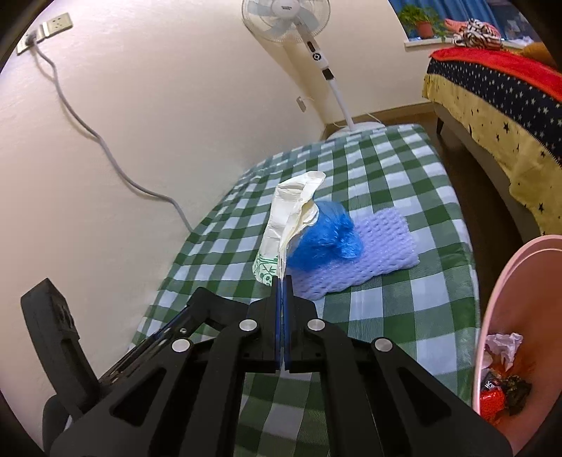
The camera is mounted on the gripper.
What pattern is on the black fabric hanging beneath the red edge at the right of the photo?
It has small, light-coloured spots scattered over it.

How far back from the lens is the surface at x=281, y=172? In mm, please. Just the number.
476

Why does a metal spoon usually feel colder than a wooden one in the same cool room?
Metal conducts heat away from your hand faster than wood does.

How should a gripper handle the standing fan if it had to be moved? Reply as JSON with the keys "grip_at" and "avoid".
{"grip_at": "the pole", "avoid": "the blades and their guard"}

In this picture, how far from the camera is the crumpled glossy blue plastic bag near x=327, y=239? In mm, please. Just the number.
216

Distance of the surface at x=100, y=260 from the lens? In mm, please. Just the number.
270

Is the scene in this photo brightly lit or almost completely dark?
Brightly lit

For this image, determine the depth of the green-and-white checked woven tablecloth near x=386, y=316. In mm, please. Just the number.
157

